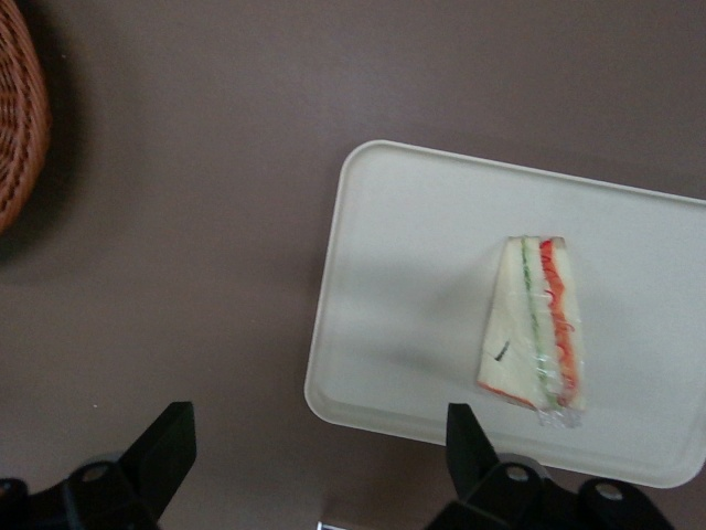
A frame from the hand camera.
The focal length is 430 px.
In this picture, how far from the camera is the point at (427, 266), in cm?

Looks like 38.5 cm.

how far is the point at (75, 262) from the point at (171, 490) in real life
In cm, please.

I'd say 36.2 cm.

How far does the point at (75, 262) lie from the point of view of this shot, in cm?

40.9 cm, roughly.

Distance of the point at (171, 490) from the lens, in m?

It's roughly 0.128 m from the lens.

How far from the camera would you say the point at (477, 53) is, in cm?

Its depth is about 34.7 cm.

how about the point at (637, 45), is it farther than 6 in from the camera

yes

